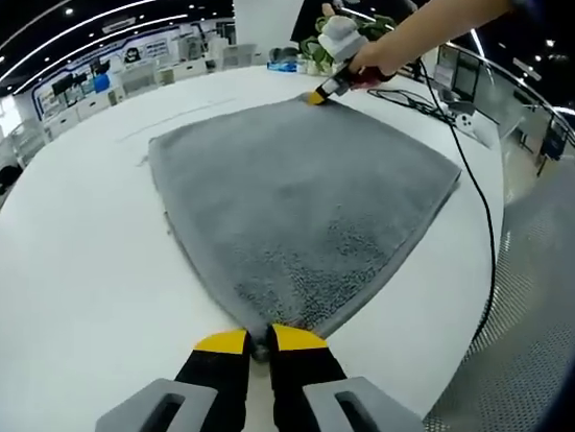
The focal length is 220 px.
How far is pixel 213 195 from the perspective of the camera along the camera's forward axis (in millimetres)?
203

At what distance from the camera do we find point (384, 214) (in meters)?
0.195

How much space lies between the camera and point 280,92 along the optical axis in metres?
0.501

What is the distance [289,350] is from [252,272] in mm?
73

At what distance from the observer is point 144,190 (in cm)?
21.5

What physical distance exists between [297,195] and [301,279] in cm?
8.5

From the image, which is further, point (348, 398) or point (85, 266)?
point (85, 266)

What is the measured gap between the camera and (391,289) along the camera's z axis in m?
0.143

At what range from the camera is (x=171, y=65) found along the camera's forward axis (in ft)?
6.460

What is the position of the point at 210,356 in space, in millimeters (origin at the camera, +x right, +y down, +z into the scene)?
(-31, 57, 73)

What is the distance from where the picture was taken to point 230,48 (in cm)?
207.1

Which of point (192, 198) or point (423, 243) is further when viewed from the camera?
point (192, 198)

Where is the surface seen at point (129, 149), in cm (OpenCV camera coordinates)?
(-26.5, -11.9, 29.7)

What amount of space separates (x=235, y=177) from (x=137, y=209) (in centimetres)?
11.1

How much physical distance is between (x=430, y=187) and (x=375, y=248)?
0.455ft

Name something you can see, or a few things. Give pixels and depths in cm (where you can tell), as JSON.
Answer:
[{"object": "round white table", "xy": [68, 266]}, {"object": "black cable", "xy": [488, 215]}, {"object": "grey towel", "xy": [297, 204], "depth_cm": 19.8}]

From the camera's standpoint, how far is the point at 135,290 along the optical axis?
0.132m
